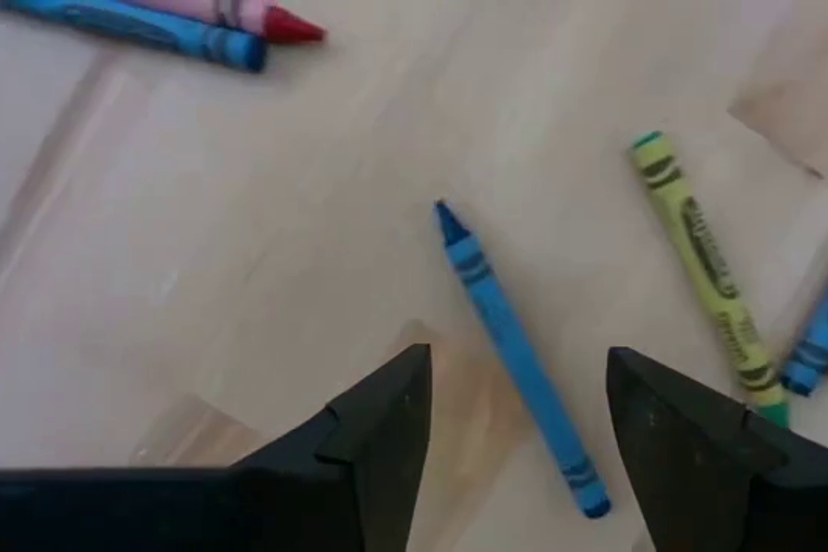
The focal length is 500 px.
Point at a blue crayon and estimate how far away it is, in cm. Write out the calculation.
Pixel: (463, 250)
Edges: (438, 201), (601, 516)
Span in the image = √((601 - 438)² + (516 - 201)²) = 355 px
Real span ≈ 9.4 cm
Depth = focal length · real span / span in the image = 500 · 9.4 / 355 = 13.2 cm
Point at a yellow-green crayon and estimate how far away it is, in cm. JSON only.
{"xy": [650, 152], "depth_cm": 12.8}
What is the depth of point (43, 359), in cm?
12.7
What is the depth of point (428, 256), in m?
0.131
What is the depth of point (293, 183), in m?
0.129
